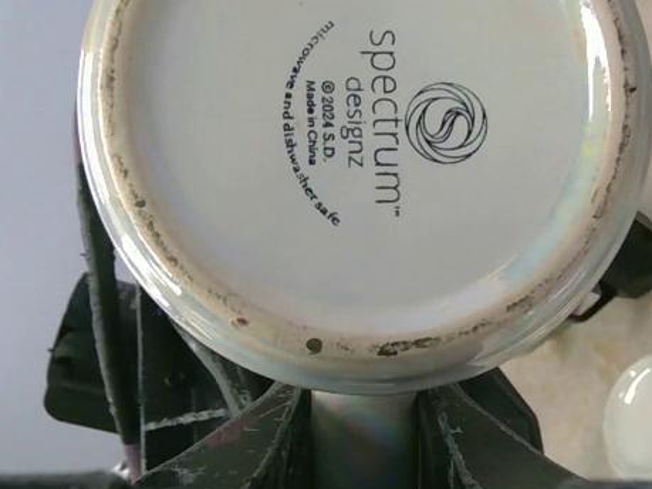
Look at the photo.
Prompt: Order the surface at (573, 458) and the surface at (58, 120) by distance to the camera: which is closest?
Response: Pretty sure it's the surface at (573, 458).

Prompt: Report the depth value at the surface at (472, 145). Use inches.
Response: 3.3 inches, roughly.

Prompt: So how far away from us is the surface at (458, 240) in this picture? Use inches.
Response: Around 3.3 inches.

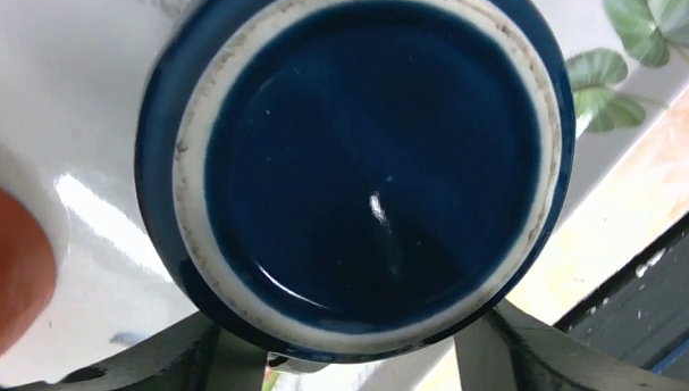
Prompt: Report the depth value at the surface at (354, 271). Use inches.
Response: 3.5 inches, roughly.

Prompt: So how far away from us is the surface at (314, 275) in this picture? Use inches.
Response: Around 3.5 inches.

